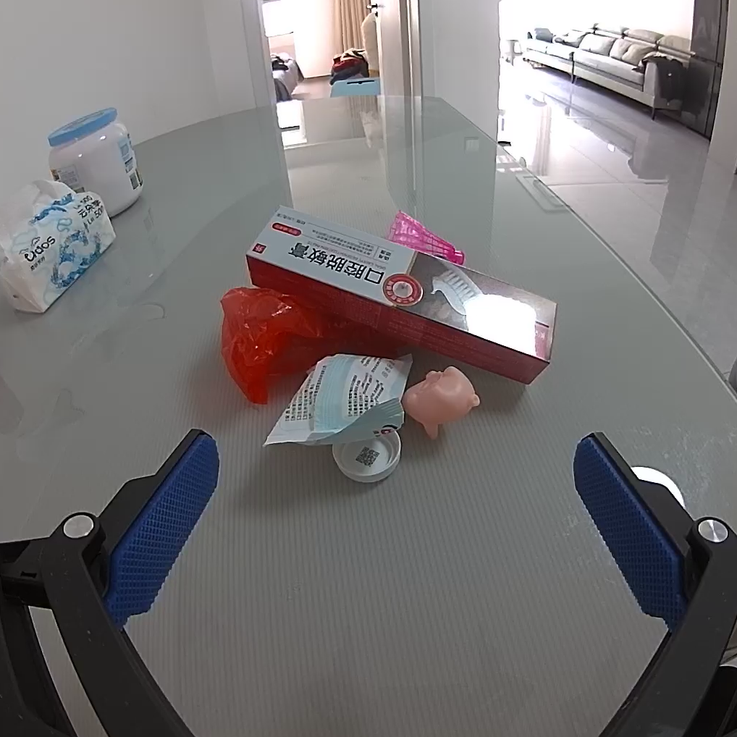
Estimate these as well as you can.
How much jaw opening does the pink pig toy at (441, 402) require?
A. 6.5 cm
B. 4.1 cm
B

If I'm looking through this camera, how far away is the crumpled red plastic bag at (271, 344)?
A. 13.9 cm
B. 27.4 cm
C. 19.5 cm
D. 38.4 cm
B

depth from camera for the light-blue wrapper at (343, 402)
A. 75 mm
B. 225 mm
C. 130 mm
B

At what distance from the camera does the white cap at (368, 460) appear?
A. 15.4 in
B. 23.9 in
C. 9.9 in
C

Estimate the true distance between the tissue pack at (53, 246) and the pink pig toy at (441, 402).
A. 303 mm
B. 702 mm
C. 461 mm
C

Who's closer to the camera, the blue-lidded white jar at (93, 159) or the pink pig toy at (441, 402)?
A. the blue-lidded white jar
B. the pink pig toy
B

